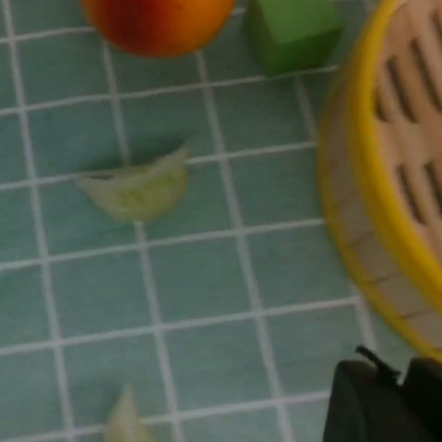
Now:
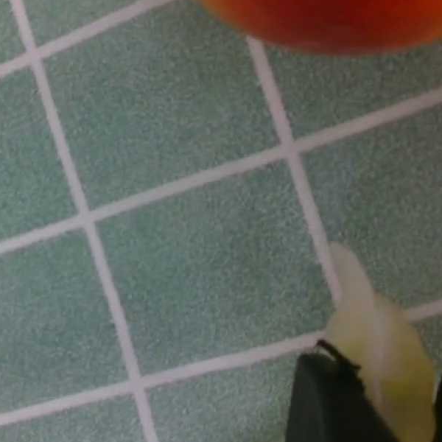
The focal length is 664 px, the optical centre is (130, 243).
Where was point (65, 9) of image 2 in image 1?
[33, 25]
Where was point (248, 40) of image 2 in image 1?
[106, 54]
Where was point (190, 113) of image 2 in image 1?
[78, 75]
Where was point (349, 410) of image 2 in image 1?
on the gripper
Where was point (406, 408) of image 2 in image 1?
on the gripper
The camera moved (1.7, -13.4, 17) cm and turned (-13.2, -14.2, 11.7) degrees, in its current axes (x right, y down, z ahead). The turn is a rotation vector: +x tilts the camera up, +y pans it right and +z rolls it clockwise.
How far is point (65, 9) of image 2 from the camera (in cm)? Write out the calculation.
In image 1: (33, 25)
Lens distortion: small
Corrected for the turn = (33, 25) rotated by (13.2, 14.2, -11.7) degrees = (134, -146)
Parallax in y = -146 - 9 = -155 px
Pixels from centre = -146 - 243 = -389 px
Depth = (focal length × move down - pixels from centre × move ahead) / parallax = (664 × (-13.4) - (-389) × 17) / (-155) = (-8897.6 - (-6613)) / (-155) = -2284.6 / (-155) = 14.7 cm
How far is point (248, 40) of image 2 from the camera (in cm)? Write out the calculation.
In image 1: (106, 54)
Lens distortion: small
Corrected for the turn = (106, 54) rotated by (13.2, 14.2, -11.7) degrees = (218, -138)
Parallax in y = -138 - 40 = -178 px
Pixels from centre = -138 - 243 = -381 px
Depth = (focal length × move down - pixels from centre × move ahead) / parallax = (664 × (-13.4) - (-381) × 17) / (-178) = (-8897.6 - (-6477)) / (-178) = -2420.6 / (-178) = 13.6 cm
